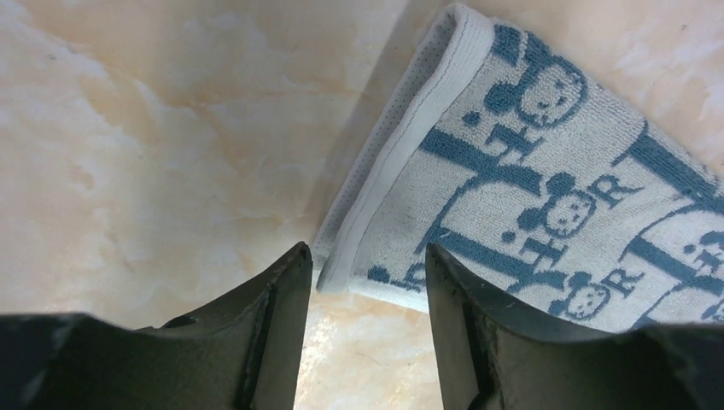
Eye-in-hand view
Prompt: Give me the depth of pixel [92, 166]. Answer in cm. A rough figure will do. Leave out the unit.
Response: 13

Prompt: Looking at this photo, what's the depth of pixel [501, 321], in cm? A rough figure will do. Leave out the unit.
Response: 7

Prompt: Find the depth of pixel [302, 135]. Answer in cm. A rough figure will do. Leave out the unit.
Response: 14

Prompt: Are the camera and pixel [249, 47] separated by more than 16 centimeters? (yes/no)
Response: No

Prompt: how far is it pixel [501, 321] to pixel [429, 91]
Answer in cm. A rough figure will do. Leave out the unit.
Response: 9

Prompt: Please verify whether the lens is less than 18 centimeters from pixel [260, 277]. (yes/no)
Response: Yes

